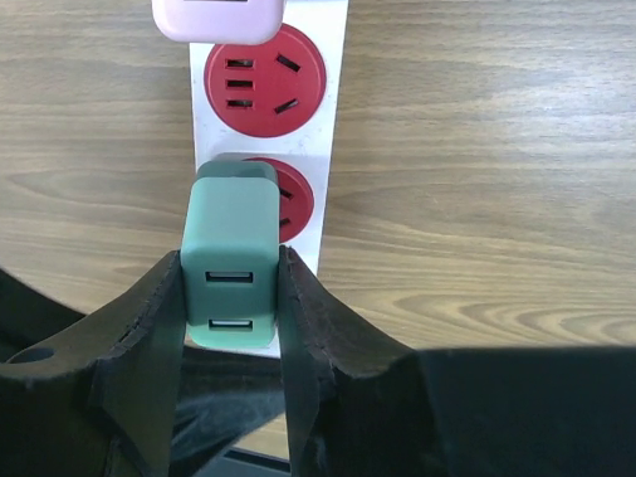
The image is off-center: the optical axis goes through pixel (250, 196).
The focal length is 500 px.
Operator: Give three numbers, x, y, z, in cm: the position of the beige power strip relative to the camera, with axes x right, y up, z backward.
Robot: (2.1, 1.4, -15.6)
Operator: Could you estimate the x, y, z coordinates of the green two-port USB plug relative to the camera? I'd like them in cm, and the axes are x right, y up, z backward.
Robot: (-0.5, -1.5, -12.6)
